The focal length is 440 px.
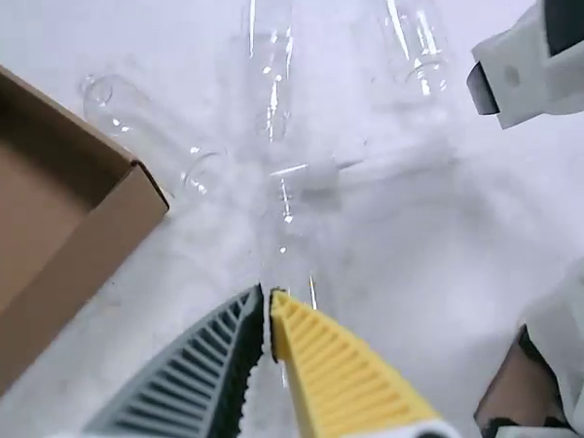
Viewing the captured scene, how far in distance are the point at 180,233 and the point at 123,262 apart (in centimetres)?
3.6

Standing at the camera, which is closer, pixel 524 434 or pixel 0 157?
pixel 524 434

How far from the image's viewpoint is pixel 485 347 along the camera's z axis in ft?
0.748

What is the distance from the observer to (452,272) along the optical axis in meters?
0.245

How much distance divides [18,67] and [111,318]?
0.746ft

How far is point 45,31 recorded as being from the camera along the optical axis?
36.0 cm

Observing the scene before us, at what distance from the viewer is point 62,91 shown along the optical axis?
0.328 metres

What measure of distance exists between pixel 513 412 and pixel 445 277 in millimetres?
72

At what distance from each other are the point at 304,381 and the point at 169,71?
0.287 m

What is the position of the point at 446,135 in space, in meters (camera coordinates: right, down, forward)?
(0.099, -0.053, 0.283)

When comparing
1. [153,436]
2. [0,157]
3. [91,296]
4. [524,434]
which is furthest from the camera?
[0,157]

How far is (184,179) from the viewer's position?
0.924ft

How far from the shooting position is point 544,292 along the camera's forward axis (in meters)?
0.237

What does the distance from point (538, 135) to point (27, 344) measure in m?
0.317

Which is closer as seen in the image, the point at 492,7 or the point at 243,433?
the point at 243,433

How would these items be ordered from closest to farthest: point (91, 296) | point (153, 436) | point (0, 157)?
point (153, 436)
point (91, 296)
point (0, 157)

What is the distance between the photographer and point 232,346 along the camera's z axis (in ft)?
0.341

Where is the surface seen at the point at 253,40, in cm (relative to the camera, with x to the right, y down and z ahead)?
(-2.9, -13.3, 33.1)

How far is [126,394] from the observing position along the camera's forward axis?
0.088 metres

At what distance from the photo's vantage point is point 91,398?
0.229 m

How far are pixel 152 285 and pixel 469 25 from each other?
280mm

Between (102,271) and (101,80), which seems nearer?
(102,271)

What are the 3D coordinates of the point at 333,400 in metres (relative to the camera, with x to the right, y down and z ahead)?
(0.009, 0.037, 0.090)
